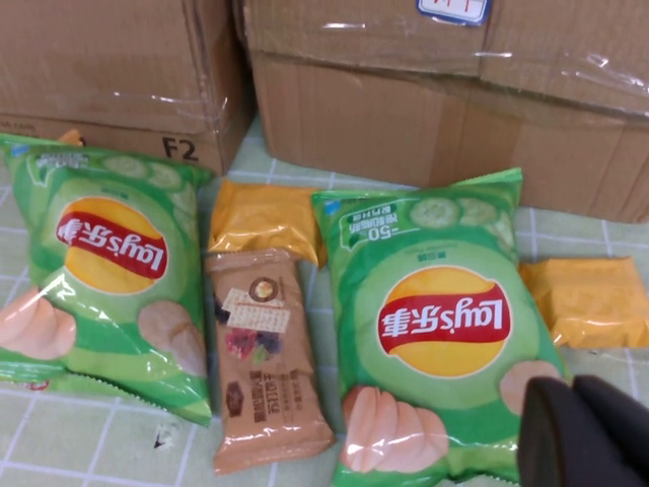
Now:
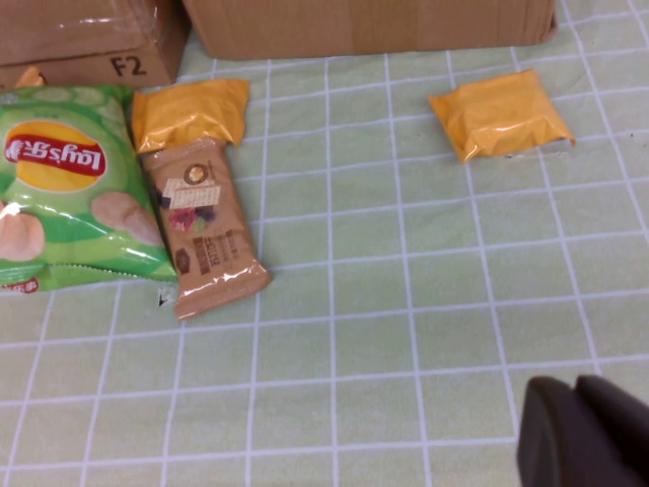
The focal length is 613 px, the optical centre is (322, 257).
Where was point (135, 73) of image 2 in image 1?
[186, 157]
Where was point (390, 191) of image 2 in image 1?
hidden
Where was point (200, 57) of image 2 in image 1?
[258, 155]
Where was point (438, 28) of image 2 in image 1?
[528, 184]
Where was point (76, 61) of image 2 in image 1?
[125, 132]
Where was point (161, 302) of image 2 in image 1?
[157, 445]
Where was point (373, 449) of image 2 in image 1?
out of view
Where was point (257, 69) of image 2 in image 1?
[318, 180]
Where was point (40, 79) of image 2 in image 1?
[80, 144]
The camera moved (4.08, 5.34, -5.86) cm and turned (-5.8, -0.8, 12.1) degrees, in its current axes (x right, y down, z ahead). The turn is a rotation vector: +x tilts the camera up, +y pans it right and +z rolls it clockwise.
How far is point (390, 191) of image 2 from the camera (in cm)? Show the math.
Match in image 1: hidden, so can't triangulate
Depth by eye ≈ 42.4 cm
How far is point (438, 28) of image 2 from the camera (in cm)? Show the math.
Match in image 1: (528, 184)
Lens distortion: small
Without the rotation = (528, 184) rotated by (5.8, 0.8, -12.1) degrees = (515, 76)
Disparity in x = 515 - 438 = 77 px
Pixels from centre = 515 - 322 = 193 px
Depth = (focal length × move right - pixels from centre × move ahead) / disparity = (613 × 4.08 - 193 × (-5.86)) / 77 = (2501.04 - (-1130.98)) / 77 = 3632.02 / 77 = 47.2 cm
